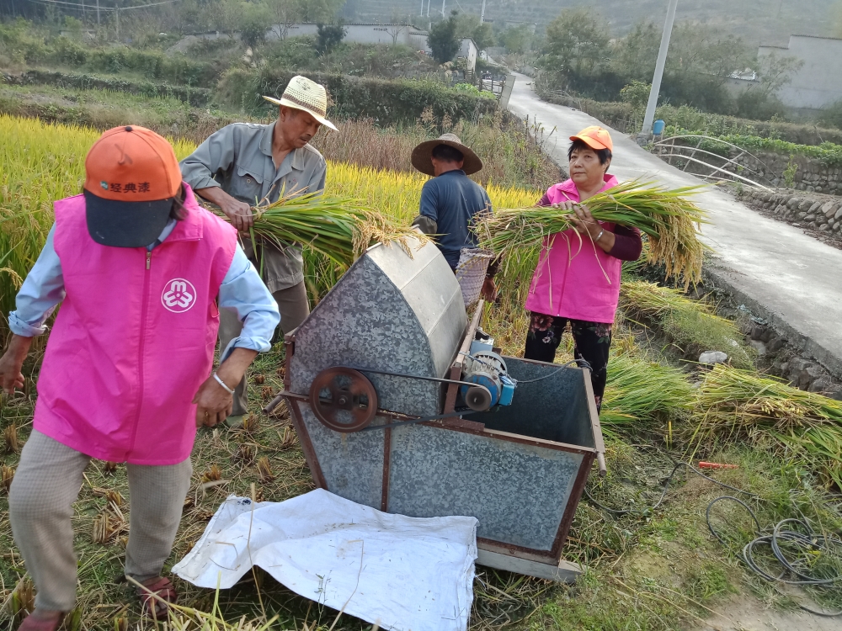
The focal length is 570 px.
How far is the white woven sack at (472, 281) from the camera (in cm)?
320.8
